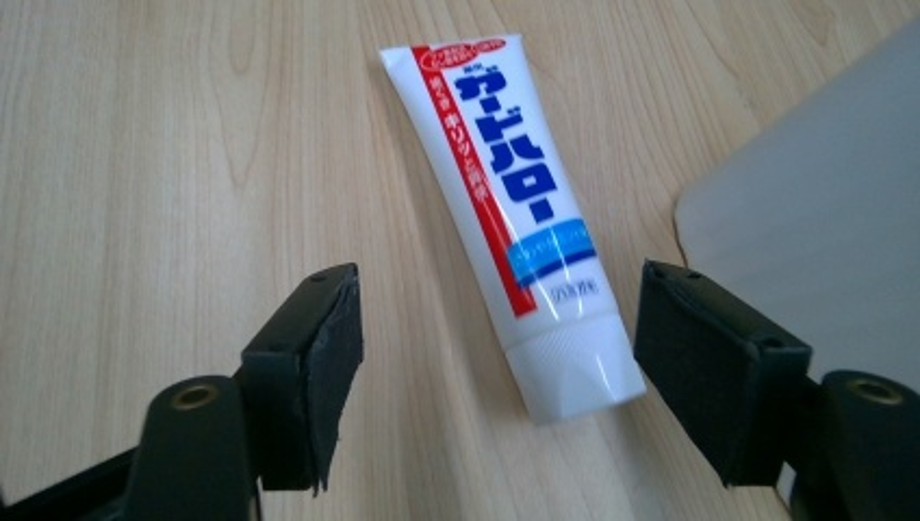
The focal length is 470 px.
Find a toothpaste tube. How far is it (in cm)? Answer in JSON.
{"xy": [510, 215], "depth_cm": 15.4}
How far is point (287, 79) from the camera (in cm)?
18.7
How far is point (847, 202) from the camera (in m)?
0.13
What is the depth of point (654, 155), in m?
0.21
